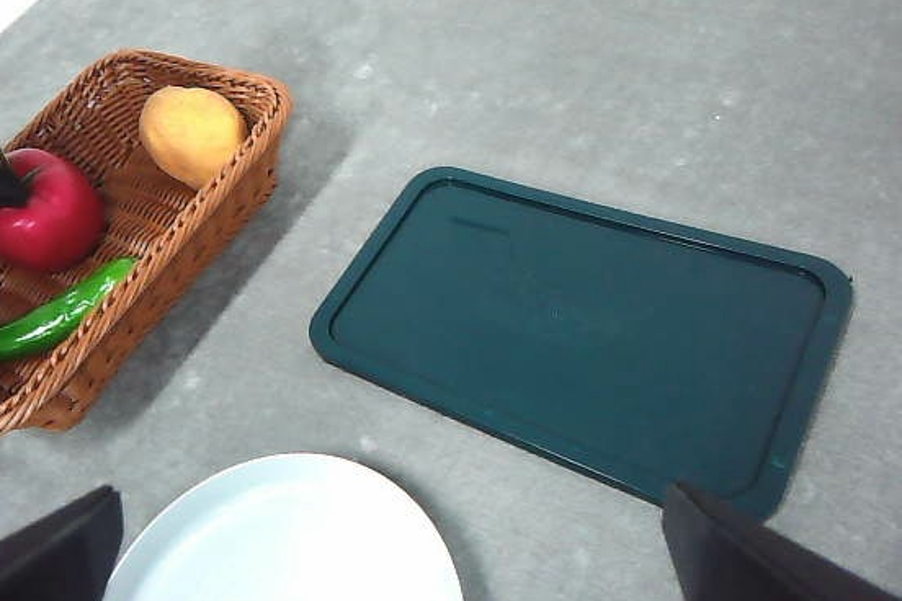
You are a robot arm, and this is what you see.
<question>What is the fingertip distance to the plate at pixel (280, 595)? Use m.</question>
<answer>0.263m</answer>
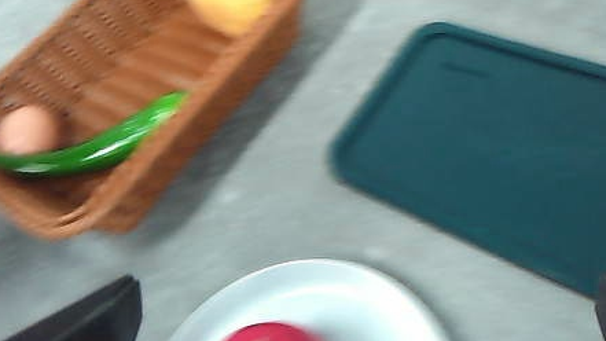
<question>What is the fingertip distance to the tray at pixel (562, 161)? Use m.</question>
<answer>0.307m</answer>
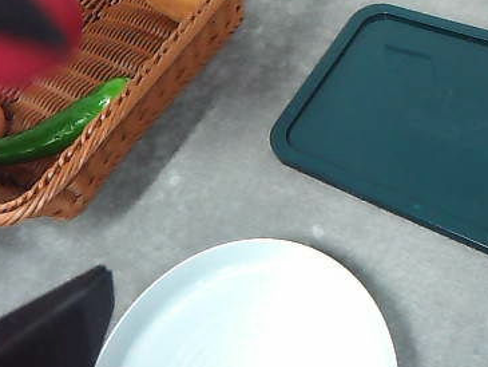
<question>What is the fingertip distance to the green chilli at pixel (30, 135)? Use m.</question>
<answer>0.409m</answer>
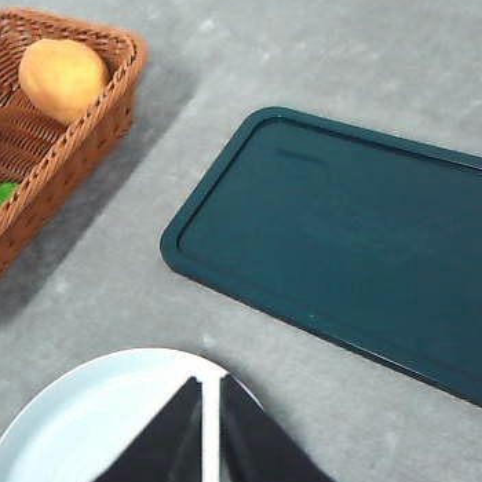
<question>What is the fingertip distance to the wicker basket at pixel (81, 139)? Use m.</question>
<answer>0.360m</answer>
